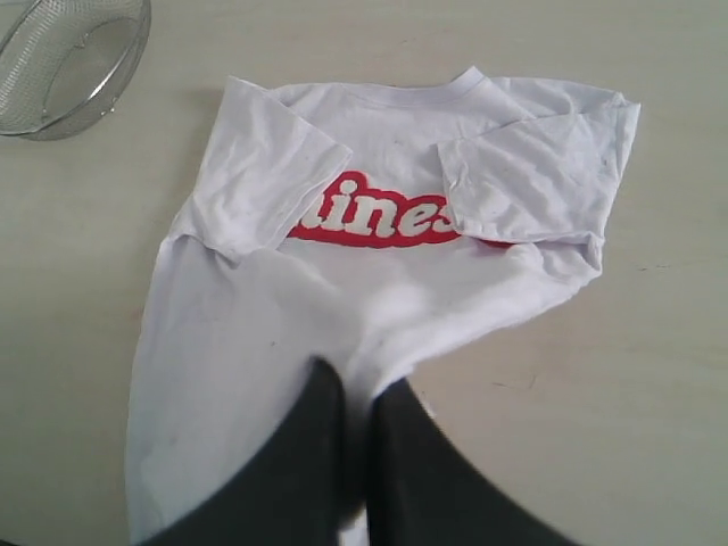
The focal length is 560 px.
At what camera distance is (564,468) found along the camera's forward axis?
1.298 feet

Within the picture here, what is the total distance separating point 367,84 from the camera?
24.12 inches

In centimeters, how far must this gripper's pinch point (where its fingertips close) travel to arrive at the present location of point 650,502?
34.4

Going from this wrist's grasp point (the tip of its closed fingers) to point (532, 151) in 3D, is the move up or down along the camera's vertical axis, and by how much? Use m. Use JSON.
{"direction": "up", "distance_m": 0.120}

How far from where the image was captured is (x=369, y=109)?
589 millimetres

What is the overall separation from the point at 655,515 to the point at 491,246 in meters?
0.222

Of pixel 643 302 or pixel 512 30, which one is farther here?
pixel 512 30

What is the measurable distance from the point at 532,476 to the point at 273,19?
2.013 feet

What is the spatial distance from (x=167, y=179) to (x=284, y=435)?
1.963 feet

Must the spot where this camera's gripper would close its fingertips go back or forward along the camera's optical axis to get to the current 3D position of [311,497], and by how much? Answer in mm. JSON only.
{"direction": "back", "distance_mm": 52}

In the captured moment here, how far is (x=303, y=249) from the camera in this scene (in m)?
0.532

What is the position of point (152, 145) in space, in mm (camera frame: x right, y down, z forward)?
(-249, -124, 672)

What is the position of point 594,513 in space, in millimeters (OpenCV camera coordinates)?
(155, 177, 378)

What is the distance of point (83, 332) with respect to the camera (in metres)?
0.560

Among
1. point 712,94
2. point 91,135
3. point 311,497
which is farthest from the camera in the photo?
point 91,135

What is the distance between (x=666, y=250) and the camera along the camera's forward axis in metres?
0.453

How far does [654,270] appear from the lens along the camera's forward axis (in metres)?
0.448

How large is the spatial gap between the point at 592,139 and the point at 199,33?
0.528m

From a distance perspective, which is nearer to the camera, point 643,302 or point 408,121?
point 643,302

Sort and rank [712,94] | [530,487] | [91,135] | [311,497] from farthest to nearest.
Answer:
[91,135] → [712,94] → [530,487] → [311,497]

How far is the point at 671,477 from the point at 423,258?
23.8 centimetres

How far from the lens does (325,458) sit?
3.08 inches

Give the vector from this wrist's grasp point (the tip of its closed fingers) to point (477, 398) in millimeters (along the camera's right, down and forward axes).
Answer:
(89, 84, 313)

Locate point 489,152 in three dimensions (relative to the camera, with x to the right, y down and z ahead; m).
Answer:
(0.119, -0.090, 0.526)

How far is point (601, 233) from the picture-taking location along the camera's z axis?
465mm

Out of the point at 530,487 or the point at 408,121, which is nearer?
the point at 530,487

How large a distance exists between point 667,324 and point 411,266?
20.1cm
